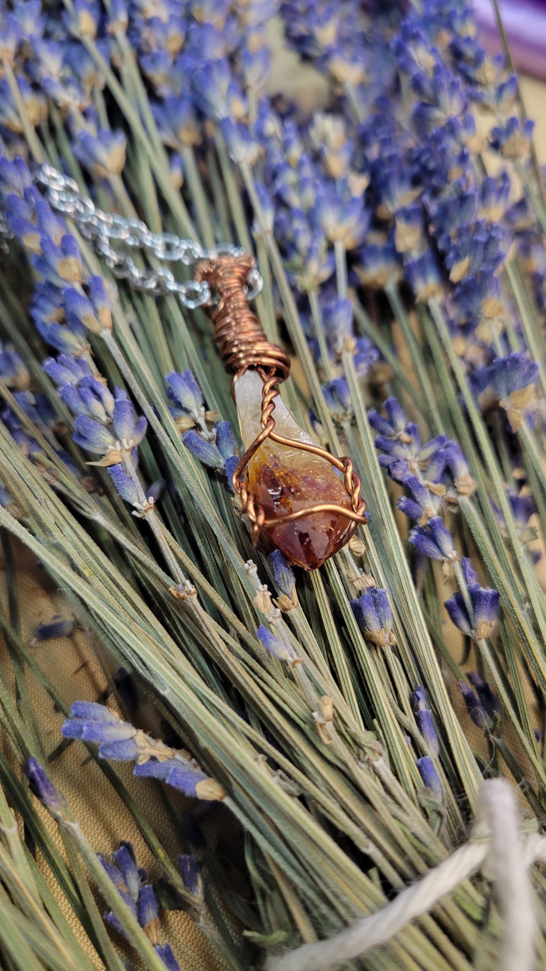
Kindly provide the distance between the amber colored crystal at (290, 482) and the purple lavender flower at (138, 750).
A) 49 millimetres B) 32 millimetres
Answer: B)
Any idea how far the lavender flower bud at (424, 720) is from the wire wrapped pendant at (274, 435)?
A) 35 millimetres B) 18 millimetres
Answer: A)
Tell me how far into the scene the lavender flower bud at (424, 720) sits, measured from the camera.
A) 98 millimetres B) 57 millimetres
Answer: A)
